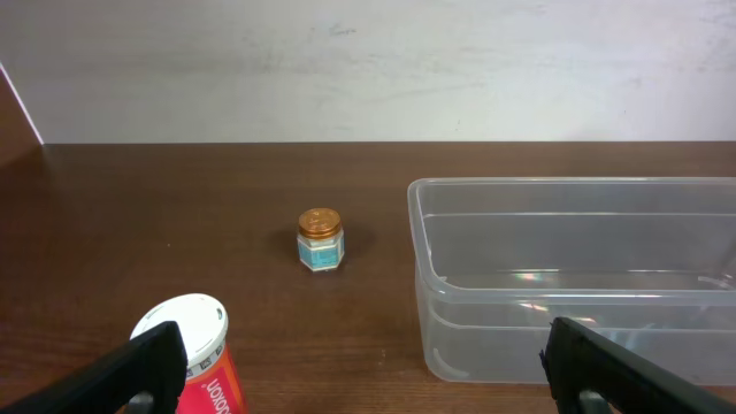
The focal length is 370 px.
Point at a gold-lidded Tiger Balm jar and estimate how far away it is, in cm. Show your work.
Position in the image: (320, 240)
Edges: (320, 208), (320, 270)
Size in the image = 270 - 208 = 62 px
True size ≈ 5.9 cm
Depth = focal length · true size / size in the image = 370 · 5.9 / 62 = 35.2 cm
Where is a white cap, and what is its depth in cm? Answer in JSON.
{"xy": [196, 309], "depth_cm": 16.3}
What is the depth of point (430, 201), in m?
0.310
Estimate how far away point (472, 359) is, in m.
0.237
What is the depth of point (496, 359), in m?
0.234
